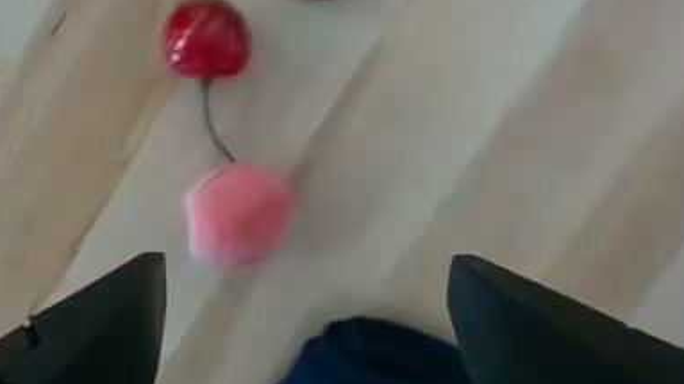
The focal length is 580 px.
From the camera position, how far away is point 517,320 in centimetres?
8.9

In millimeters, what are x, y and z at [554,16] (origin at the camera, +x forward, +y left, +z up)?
(221, -76, 64)

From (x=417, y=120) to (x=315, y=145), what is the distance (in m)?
0.039

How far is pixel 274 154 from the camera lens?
21.1 centimetres

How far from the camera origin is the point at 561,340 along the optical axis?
0.079m

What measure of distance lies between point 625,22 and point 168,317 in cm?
20.3

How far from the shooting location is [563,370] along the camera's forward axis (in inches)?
3.12

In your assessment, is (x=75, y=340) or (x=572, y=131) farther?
(x=572, y=131)

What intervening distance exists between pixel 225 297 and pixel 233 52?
9.4 centimetres

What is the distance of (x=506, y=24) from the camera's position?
8.59 inches

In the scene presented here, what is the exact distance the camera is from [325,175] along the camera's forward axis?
8.59 inches

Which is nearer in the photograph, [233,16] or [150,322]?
[150,322]

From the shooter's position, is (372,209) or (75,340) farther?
(372,209)

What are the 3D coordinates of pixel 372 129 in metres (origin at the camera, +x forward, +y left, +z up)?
(0.218, -0.010, 0.023)

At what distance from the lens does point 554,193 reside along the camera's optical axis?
0.791 ft

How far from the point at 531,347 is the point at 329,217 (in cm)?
14.1

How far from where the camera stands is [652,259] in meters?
0.257

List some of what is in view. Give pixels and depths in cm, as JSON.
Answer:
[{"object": "pink ball", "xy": [238, 215], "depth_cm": 19.3}]
